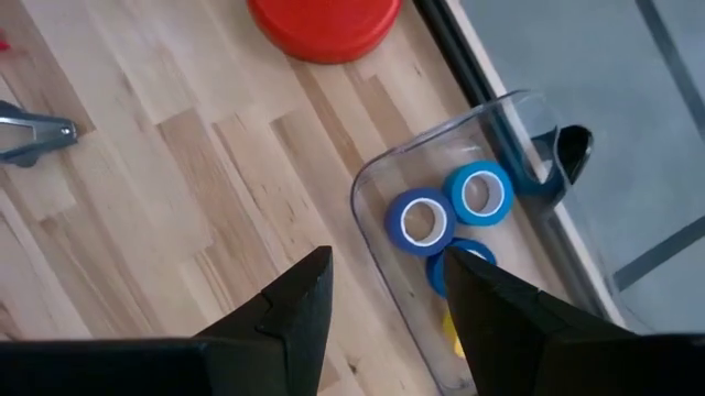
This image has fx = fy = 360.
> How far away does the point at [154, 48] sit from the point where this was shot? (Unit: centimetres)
31.9 centimetres
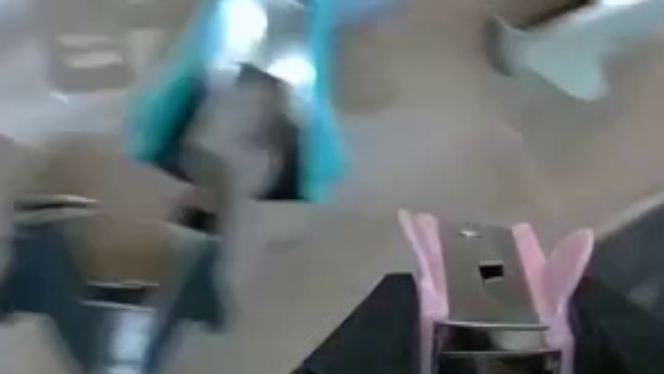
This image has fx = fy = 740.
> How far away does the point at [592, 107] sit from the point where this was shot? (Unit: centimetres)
19.8 centimetres
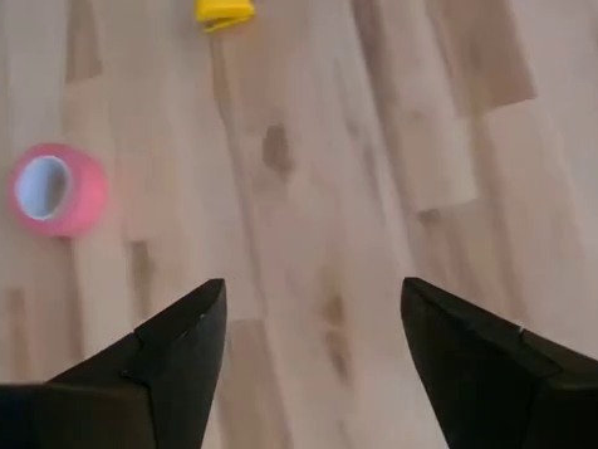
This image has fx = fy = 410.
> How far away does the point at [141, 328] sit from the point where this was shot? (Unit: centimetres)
7.5 centimetres
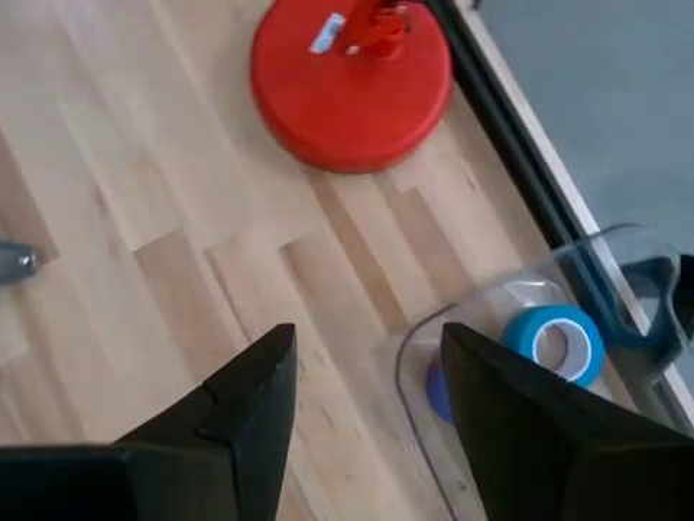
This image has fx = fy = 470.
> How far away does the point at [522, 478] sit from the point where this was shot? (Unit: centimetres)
7.2 centimetres
